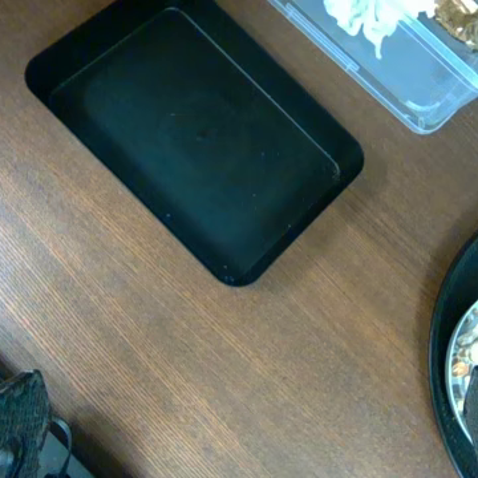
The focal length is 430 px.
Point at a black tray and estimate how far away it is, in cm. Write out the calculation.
Position in the image: (229, 152)
Endpoints: (127, 186), (263, 50)
Span in the image = sqrt((263 - 127)^2 + (186 - 50)^2) = 192 px
Real span ≈ 19.0 cm
Depth = focal length * real span / span in the image = 430 * 19.0 / 192 = 42.6 cm
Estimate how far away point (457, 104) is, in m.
0.464
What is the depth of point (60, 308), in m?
0.366
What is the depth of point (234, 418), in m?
0.375
